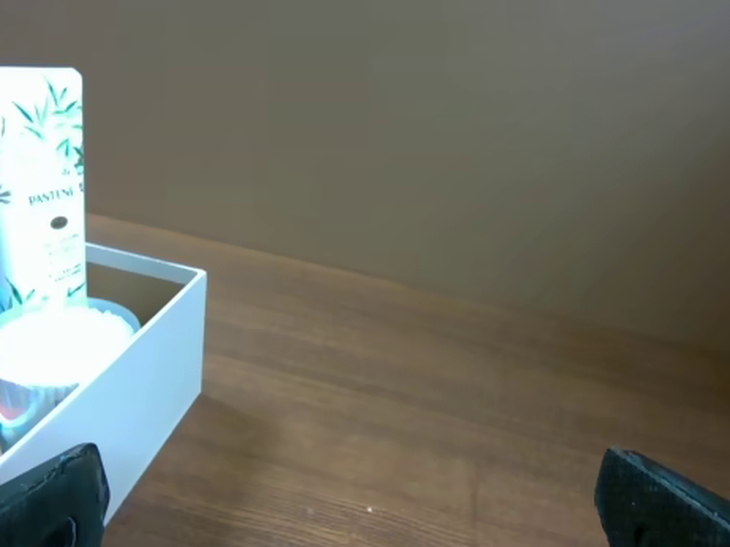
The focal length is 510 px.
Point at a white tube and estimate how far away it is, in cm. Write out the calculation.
Location: (19, 101)
Edges: (15, 68), (21, 304)
Size in pixels = sqrt((21 - 15)^2 + (304 - 68)^2) = 236 px
True size: about 13.1 cm
Depth = focal length * true size / size in pixels = 510 * 13.1 / 236 = 28.3 cm
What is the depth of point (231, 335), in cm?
46.3
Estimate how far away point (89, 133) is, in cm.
60.5
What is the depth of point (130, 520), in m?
0.28
